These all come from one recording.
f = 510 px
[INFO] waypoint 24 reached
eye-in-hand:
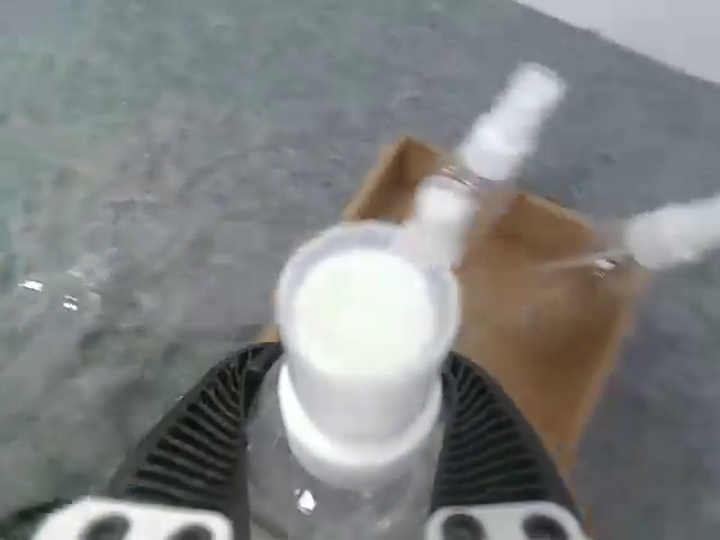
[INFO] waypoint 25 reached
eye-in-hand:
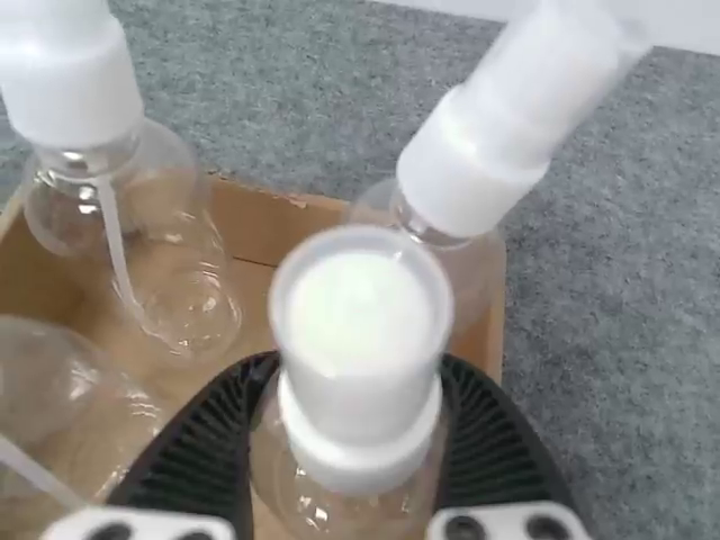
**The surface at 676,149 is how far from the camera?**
26.1 centimetres

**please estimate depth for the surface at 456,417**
10.7 centimetres

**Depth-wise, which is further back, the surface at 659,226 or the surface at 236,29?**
the surface at 236,29

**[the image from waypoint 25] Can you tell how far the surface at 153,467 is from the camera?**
8.9 centimetres

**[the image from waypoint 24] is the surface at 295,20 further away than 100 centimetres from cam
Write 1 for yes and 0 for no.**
0

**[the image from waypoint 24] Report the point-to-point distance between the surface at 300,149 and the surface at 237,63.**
10.0 centimetres

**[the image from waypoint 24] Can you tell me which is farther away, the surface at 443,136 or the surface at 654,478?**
the surface at 443,136

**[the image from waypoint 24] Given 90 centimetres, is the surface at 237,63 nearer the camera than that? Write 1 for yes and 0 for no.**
1

